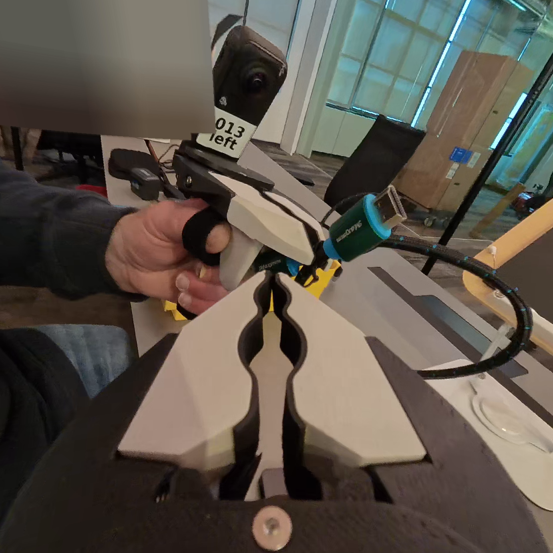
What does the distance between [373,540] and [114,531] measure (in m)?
0.039

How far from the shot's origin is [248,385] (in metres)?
0.077

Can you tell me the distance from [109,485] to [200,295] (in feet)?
0.637

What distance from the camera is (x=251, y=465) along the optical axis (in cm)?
32.6

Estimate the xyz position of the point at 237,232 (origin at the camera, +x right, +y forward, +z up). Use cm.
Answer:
(-2.4, 19.6, 2.4)

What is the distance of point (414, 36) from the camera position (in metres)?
5.362

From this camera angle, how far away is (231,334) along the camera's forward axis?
0.094 metres

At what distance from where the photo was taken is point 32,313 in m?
1.298

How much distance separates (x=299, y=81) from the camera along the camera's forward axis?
5166mm

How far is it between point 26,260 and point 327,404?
33.4cm

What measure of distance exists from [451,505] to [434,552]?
1.2 cm

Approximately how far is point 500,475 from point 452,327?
2.373ft

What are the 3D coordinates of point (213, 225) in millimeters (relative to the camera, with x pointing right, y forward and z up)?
(-39, 197, 29)

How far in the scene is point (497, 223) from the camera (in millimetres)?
5005

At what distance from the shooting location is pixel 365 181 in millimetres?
1448

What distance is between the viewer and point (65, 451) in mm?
60

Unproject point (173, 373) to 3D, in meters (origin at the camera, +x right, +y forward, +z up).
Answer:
(-0.026, 0.079, -0.025)
